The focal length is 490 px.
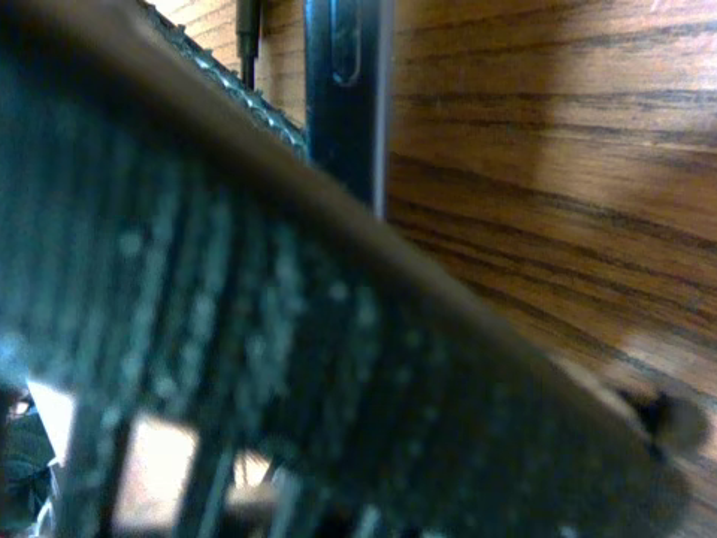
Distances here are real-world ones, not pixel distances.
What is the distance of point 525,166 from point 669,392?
4.6cm

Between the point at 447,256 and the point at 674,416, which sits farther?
the point at 447,256

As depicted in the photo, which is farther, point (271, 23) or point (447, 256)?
point (271, 23)

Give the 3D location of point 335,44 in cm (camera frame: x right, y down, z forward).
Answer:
(-0.4, -3.9, 8.4)

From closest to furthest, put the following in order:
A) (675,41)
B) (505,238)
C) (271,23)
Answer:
(675,41) → (505,238) → (271,23)

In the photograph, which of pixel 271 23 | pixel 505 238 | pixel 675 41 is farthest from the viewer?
pixel 271 23

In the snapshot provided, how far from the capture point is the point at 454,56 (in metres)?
0.100

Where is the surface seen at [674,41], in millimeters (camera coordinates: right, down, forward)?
(47, -34, 71)

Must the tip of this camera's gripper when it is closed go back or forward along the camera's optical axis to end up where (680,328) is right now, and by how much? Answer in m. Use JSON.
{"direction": "back", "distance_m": 0.020}

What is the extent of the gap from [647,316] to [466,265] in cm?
3.6

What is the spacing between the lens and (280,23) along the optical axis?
144 millimetres

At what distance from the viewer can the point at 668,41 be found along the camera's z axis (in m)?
0.072

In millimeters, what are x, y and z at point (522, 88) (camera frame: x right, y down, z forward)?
(31, -34, 90)

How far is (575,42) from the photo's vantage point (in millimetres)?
82

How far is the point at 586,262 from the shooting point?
8.5cm

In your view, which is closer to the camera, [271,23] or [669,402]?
[669,402]

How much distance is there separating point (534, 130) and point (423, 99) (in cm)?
2.8

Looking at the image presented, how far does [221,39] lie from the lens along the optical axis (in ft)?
0.557

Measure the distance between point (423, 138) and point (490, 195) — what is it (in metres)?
0.022

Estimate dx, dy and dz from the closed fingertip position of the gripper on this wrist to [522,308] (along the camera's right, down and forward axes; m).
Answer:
(0.033, -0.027, 0.001)

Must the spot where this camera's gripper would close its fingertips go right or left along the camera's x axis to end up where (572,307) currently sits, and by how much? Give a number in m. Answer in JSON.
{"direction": "right", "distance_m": 0.039}

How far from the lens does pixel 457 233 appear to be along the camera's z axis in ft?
0.345

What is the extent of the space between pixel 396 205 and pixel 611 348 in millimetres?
56

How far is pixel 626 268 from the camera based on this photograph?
0.080 meters

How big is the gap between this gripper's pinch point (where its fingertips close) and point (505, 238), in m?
0.050

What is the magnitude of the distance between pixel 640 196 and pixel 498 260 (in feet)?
0.094

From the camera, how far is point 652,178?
0.249ft
